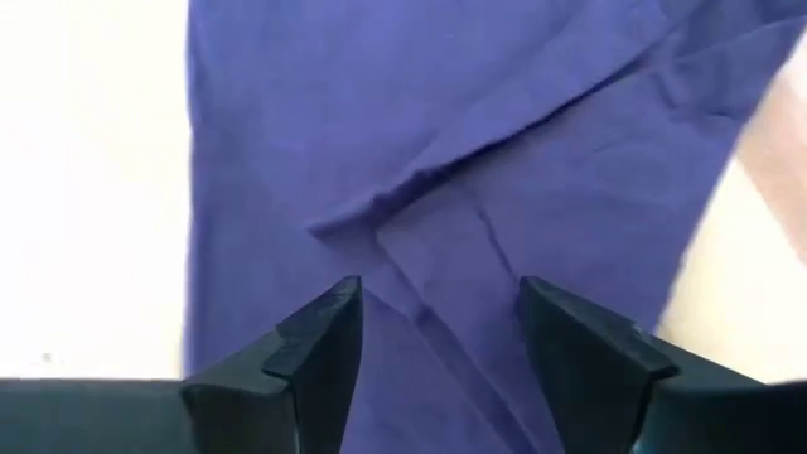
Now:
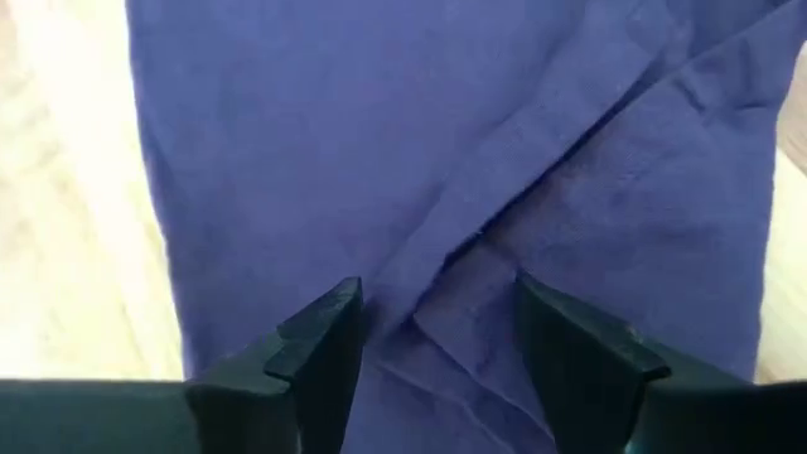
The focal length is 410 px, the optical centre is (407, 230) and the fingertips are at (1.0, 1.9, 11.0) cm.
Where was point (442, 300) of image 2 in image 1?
[406, 224]
